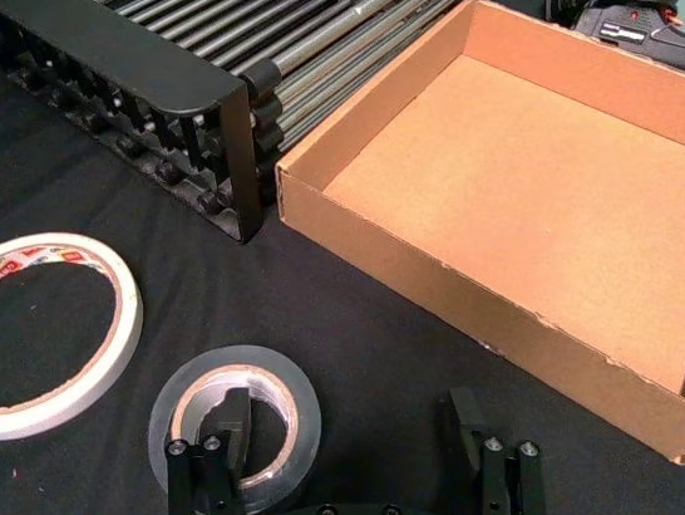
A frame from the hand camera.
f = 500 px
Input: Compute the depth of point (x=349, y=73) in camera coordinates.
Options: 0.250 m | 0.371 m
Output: 0.250 m
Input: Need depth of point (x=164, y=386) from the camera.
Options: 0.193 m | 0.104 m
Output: 0.193 m
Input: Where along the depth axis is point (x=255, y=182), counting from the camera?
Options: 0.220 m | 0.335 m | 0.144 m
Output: 0.220 m
